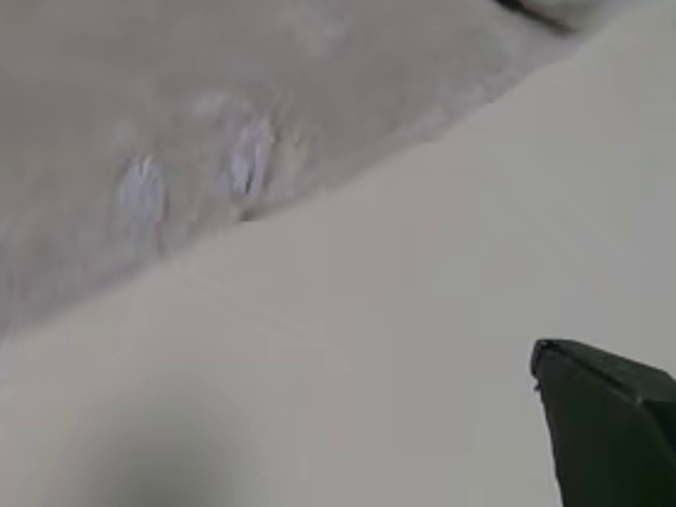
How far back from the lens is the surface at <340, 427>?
8.4 inches
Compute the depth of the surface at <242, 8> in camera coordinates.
10.0 inches
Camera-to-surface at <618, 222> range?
12.5 inches
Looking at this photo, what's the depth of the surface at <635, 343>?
11.5 inches
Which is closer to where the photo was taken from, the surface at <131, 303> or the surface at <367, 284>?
the surface at <131, 303>
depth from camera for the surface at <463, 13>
12.2 inches
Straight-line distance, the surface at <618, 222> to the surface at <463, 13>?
3.1 inches
